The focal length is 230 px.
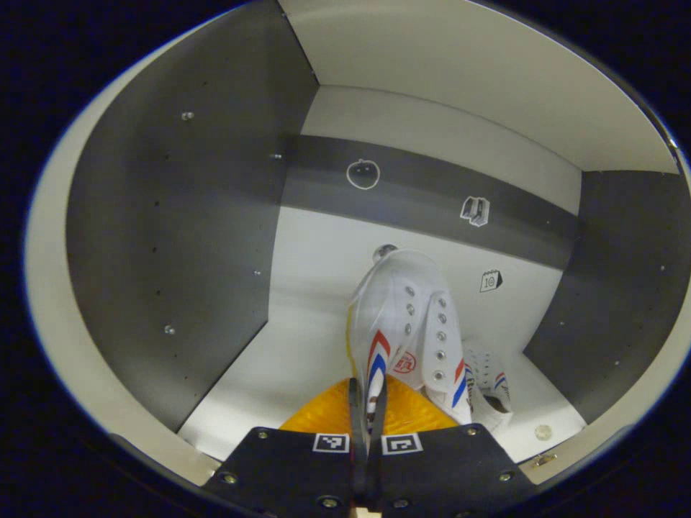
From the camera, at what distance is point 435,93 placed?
215 mm

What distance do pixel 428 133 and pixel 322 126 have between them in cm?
13.5

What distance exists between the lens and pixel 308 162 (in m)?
0.266

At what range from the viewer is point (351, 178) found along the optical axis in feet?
0.878

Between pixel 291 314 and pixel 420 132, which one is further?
pixel 291 314

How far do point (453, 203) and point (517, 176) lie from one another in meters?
0.118

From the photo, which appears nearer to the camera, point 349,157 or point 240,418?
point 240,418

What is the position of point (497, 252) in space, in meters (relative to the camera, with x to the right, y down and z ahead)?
(0.213, -0.012, 0.274)

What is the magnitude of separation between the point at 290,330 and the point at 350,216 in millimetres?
205

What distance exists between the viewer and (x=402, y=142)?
24.7cm

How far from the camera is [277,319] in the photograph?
337 millimetres

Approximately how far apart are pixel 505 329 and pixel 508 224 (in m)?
0.208

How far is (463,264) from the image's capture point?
28.5 centimetres

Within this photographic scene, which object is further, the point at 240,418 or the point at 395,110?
the point at 395,110

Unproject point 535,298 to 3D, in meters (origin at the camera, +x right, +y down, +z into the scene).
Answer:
(0.321, 0.076, 0.286)

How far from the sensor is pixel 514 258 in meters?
0.273

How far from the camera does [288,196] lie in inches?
11.04

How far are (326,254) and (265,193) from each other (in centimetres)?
11.8

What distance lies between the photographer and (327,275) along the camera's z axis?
1.003 feet

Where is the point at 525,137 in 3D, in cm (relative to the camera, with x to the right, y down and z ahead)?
(26.2, -21.1, 21.4)

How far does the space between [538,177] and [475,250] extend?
172mm
